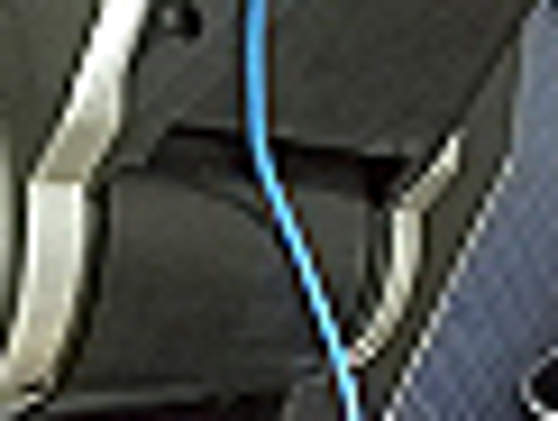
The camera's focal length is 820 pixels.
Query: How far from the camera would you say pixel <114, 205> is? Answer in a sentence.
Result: Along the camera's viewing axis, pixel <114, 205> is 21.7 cm out.
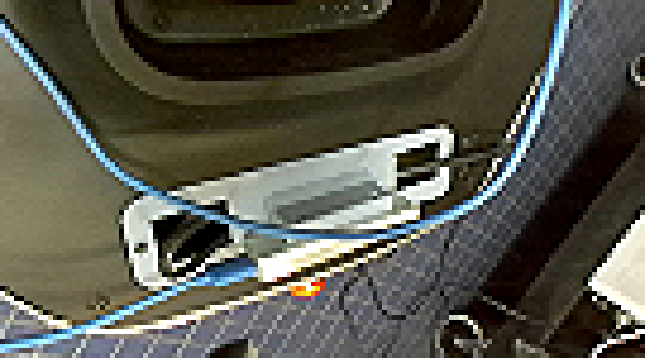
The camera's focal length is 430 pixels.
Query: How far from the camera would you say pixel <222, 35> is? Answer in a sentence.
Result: Along the camera's viewing axis, pixel <222, 35> is 24.2 cm out.
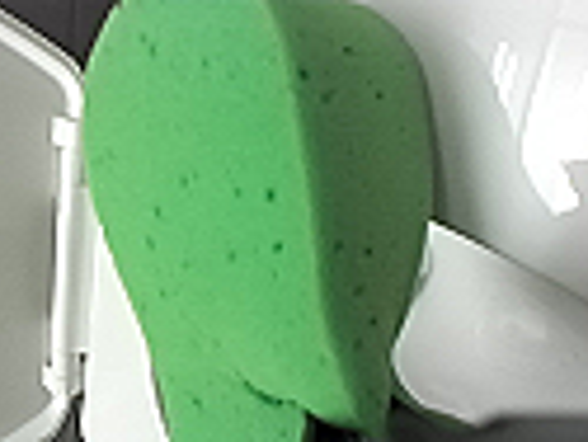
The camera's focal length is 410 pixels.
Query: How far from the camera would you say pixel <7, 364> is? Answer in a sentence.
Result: Along the camera's viewing axis, pixel <7, 364> is 28.2 cm out.
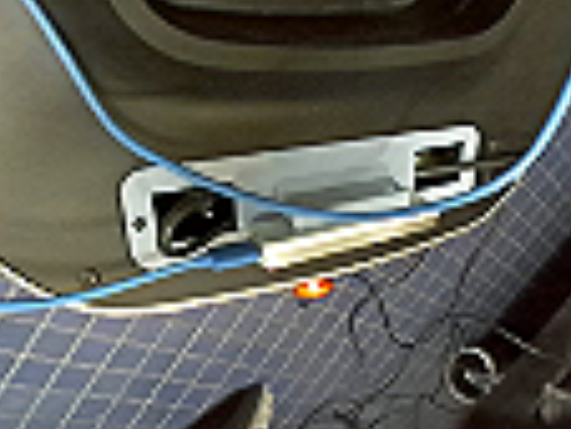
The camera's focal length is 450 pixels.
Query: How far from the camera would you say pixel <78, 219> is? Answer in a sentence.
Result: Along the camera's viewing axis, pixel <78, 219> is 21.2 cm out.
